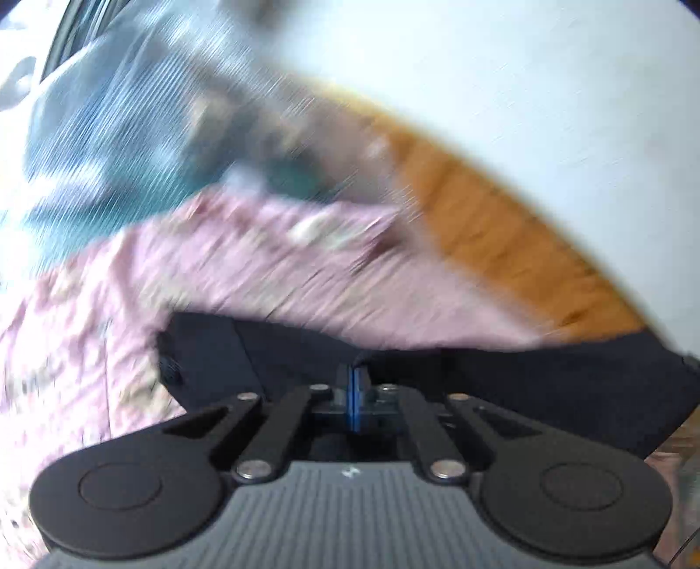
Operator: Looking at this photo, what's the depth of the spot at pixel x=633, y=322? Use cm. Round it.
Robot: 53 centimetres.
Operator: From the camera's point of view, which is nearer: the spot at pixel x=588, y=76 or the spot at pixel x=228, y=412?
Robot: The spot at pixel x=228, y=412.
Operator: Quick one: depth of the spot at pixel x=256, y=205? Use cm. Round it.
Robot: 45 centimetres.
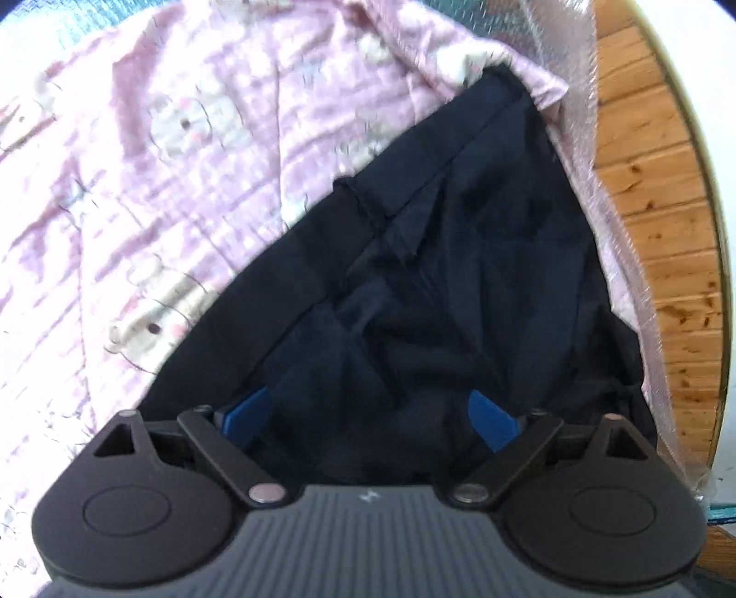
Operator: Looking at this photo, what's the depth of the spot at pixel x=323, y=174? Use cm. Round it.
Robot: 17 centimetres.
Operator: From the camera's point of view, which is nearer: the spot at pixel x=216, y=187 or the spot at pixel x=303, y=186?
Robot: The spot at pixel x=216, y=187.
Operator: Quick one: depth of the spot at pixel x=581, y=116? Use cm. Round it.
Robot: 35 centimetres.
